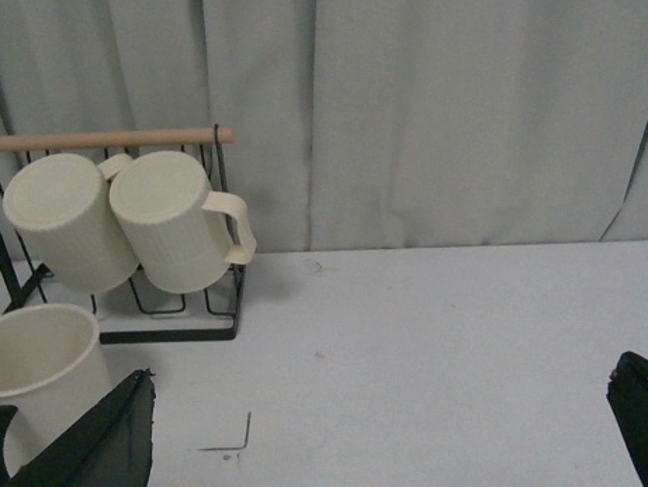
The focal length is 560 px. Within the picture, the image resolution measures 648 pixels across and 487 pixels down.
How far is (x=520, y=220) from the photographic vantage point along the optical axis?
0.618 meters

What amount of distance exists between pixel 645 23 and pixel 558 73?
0.257 feet

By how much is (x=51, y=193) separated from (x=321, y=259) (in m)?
0.295

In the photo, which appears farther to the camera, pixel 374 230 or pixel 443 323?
pixel 374 230

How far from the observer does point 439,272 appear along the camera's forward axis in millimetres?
598

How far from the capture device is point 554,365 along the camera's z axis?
0.477 m

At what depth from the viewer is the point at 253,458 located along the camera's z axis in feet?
1.296

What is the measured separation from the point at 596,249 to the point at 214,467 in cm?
48.1

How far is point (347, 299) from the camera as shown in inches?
22.03

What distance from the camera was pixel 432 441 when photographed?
1.338 feet

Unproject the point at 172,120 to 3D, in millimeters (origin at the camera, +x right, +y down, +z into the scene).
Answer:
(-142, -115, 522)

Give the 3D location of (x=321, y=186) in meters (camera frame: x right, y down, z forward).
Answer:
(-0.003, -0.058, 0.577)

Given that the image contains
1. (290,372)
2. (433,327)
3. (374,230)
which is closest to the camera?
(290,372)

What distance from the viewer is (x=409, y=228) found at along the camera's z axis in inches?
24.40

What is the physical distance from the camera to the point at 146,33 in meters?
0.472

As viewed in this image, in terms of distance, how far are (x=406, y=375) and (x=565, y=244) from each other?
29.4 cm

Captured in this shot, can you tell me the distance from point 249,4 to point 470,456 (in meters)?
0.396

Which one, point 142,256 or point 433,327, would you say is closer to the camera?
point 142,256

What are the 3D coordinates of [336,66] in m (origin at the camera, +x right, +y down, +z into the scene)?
(0.011, -0.156, 0.497)

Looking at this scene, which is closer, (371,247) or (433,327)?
(433,327)

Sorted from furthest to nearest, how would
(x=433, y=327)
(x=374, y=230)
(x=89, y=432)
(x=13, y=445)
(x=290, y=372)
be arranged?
1. (x=374, y=230)
2. (x=433, y=327)
3. (x=290, y=372)
4. (x=13, y=445)
5. (x=89, y=432)

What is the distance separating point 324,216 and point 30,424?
348 millimetres

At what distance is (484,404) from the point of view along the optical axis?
0.437 m
